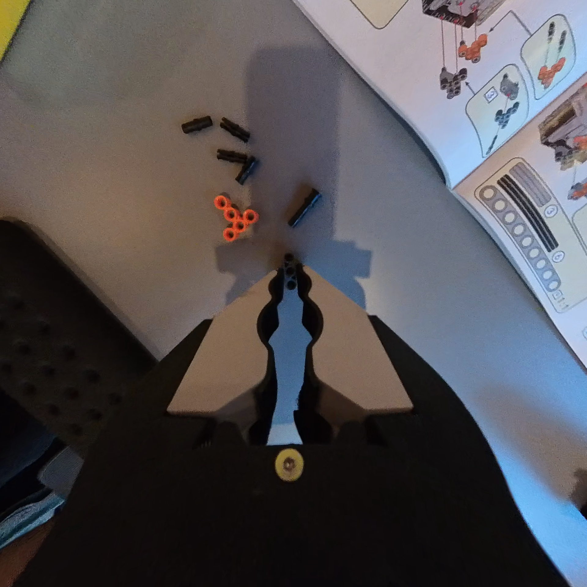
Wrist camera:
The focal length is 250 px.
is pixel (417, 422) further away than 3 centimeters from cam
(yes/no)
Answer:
Yes.
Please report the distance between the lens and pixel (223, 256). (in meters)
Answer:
0.156
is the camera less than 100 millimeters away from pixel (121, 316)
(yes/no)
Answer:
No.
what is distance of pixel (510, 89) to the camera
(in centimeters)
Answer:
10.8
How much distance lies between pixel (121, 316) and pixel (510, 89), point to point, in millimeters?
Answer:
251
